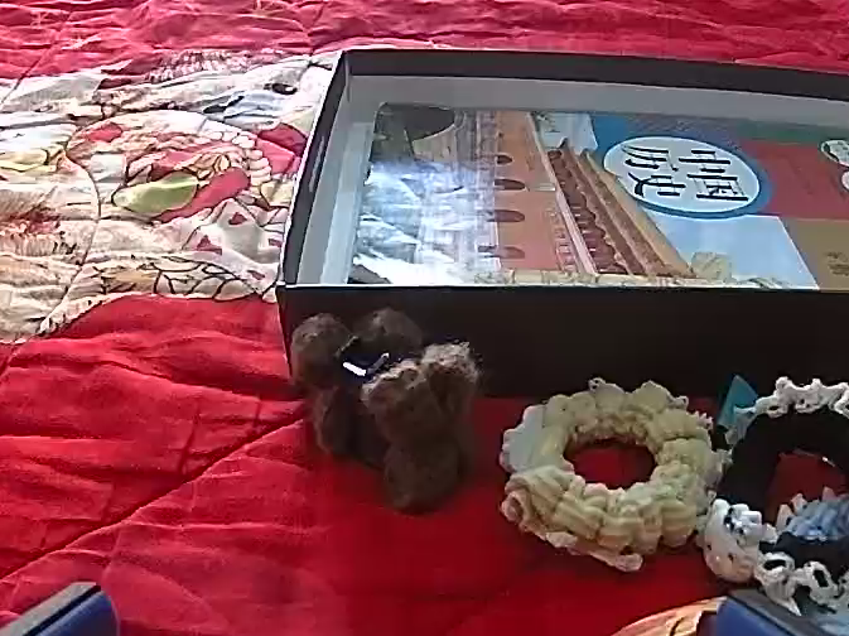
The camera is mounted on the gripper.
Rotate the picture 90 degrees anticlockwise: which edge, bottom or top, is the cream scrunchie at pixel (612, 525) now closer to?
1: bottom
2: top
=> 2
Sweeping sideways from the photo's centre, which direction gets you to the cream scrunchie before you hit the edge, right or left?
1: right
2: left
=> 1
